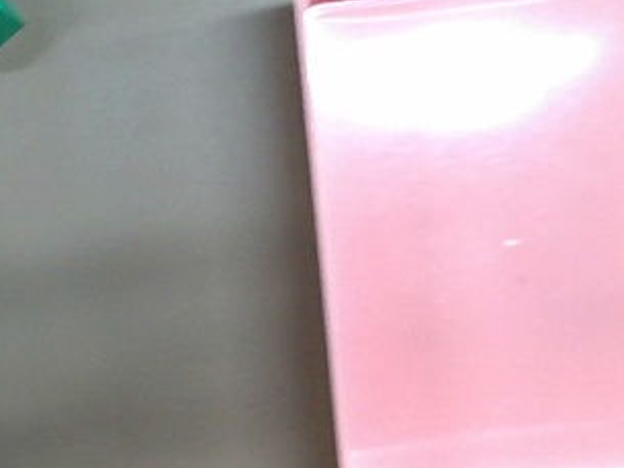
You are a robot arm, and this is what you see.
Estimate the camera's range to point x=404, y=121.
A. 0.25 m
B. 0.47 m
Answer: B. 0.47 m
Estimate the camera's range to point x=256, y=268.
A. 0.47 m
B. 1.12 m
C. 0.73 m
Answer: A. 0.47 m
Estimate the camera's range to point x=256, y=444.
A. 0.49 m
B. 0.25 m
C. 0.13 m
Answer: A. 0.49 m
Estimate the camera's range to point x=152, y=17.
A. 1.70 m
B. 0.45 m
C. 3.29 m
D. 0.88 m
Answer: B. 0.45 m
